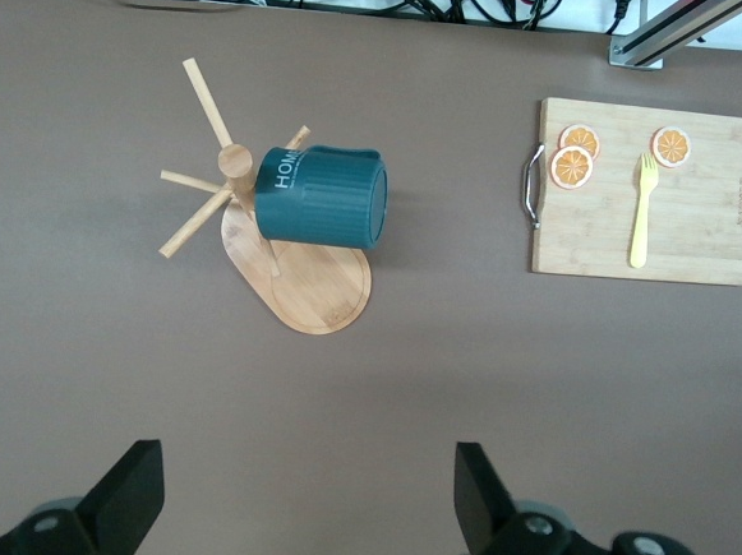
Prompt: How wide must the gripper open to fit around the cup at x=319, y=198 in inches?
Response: around 4.4 inches

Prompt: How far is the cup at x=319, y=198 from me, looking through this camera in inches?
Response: around 15.5 inches

